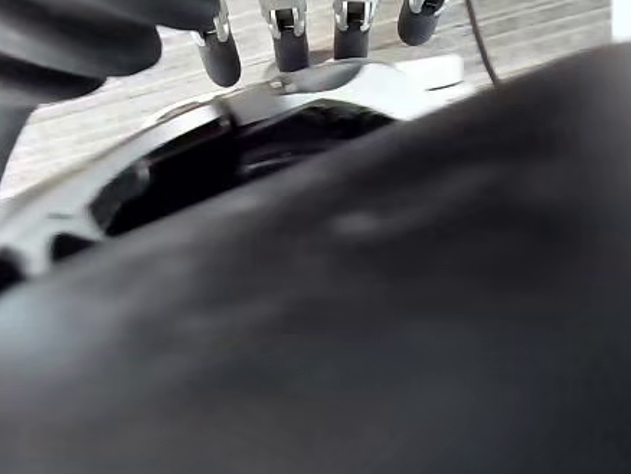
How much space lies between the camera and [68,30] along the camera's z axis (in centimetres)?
8.2

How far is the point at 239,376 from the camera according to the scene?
4.1cm

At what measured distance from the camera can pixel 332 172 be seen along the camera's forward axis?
0.06 meters

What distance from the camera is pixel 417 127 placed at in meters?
0.06

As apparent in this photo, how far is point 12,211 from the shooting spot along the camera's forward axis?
98mm

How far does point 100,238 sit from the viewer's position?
0.08 meters

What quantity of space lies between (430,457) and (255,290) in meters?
0.02

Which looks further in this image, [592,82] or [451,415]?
[592,82]

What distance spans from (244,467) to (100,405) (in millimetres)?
17

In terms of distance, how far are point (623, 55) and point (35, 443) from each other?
8.8 cm

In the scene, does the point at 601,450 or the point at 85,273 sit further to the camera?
the point at 85,273

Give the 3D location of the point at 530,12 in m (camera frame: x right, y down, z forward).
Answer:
(0.329, -0.344, 0.686)

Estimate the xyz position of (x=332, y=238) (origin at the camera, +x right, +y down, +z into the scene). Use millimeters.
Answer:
(2, 0, 50)

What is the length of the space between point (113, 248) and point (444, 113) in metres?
0.05

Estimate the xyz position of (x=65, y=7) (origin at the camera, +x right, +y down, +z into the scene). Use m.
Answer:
(-0.047, -0.043, 0.079)

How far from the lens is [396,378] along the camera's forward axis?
0.04m

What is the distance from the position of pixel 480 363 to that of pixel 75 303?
0.04 m

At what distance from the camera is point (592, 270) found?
0.04m

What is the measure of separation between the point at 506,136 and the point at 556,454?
3.9cm

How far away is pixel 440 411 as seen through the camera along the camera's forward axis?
3.4cm
